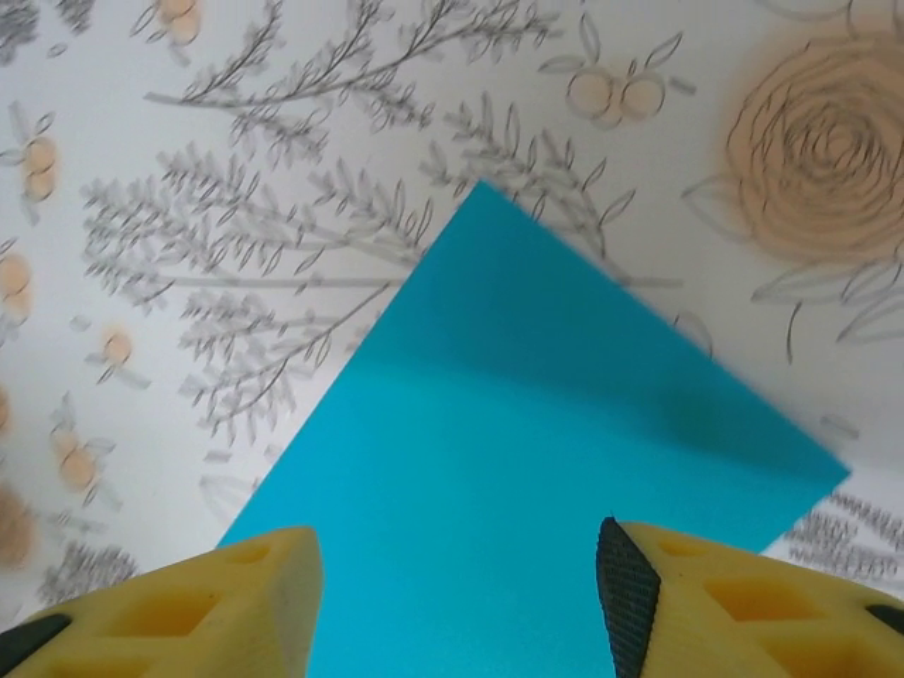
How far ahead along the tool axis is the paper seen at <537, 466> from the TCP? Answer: 3.2 centimeters from the fingertips.
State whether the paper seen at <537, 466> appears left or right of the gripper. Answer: I'd say right.
